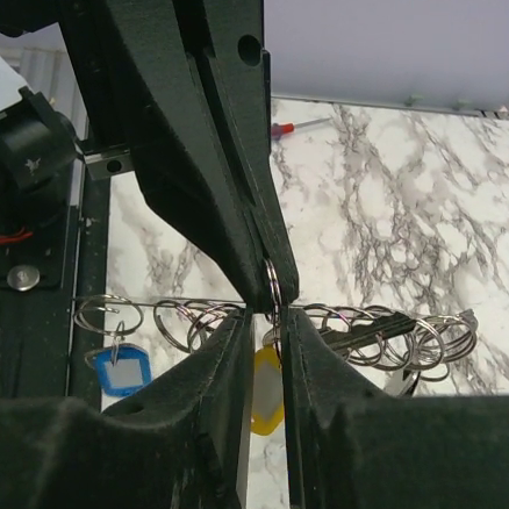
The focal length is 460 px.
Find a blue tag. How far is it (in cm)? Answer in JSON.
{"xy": [122, 378], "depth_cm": 43.3}
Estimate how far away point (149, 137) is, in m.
0.160
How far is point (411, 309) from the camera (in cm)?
55.7
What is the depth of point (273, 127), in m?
0.650
